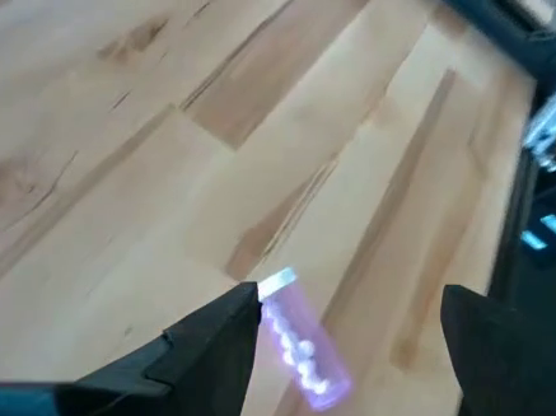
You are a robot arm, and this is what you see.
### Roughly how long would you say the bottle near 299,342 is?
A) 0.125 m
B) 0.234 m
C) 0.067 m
C)

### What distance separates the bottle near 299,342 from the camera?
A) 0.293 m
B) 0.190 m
B)

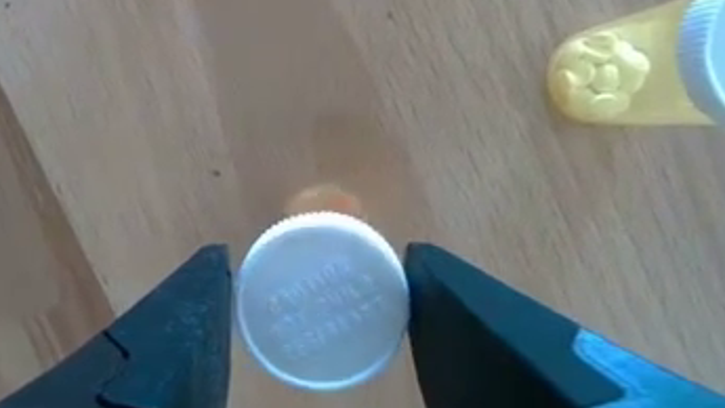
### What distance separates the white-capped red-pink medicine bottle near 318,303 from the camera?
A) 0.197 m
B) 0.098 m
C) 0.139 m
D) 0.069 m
B)

